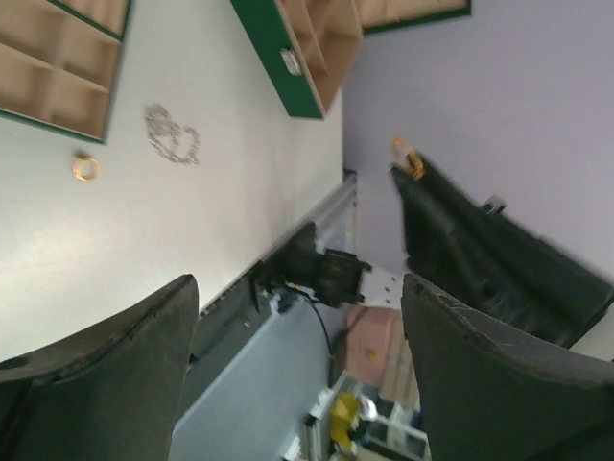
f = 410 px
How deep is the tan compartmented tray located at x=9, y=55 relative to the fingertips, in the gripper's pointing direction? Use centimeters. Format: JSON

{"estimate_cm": 18.9}

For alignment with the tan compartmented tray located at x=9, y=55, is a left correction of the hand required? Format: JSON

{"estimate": true}

